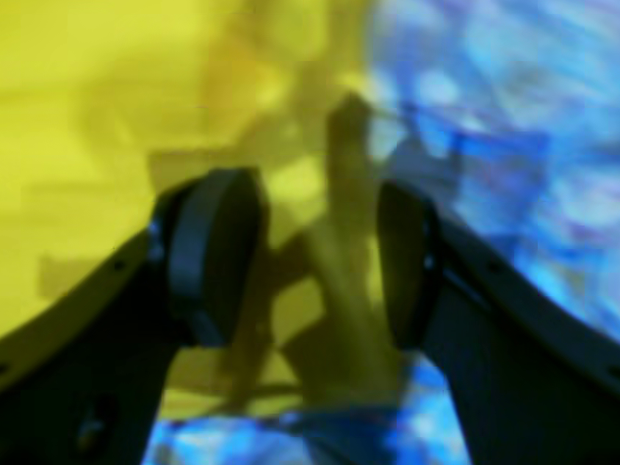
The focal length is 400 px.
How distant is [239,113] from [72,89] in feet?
0.16

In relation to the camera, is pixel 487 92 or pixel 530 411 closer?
pixel 530 411

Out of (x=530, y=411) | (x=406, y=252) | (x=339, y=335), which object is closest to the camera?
(x=530, y=411)

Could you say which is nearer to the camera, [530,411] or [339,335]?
[530,411]

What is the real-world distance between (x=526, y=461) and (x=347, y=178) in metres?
0.09

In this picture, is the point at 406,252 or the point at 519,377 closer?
the point at 519,377

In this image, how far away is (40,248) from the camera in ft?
0.41

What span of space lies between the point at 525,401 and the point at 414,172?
0.261 feet

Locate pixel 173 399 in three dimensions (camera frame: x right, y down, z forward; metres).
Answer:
(-0.049, 0.059, 0.143)

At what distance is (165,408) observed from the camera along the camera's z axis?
143 millimetres

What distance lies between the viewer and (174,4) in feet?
0.36

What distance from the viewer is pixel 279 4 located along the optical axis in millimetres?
113

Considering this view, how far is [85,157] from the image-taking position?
119 mm

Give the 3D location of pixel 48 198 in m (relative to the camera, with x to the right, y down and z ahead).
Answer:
(-0.080, -0.010, 0.121)

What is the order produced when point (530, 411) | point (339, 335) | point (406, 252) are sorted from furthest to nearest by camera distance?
point (339, 335), point (406, 252), point (530, 411)

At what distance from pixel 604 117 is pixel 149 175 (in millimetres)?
145

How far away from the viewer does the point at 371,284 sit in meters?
0.14

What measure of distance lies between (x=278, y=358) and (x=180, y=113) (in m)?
0.09

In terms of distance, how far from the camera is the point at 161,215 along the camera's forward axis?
0.09 meters

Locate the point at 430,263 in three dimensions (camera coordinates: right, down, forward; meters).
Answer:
(0.025, 0.006, 0.086)

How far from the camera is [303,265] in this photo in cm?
13.4

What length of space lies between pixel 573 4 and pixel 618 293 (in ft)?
0.33

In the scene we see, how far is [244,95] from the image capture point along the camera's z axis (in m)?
0.12
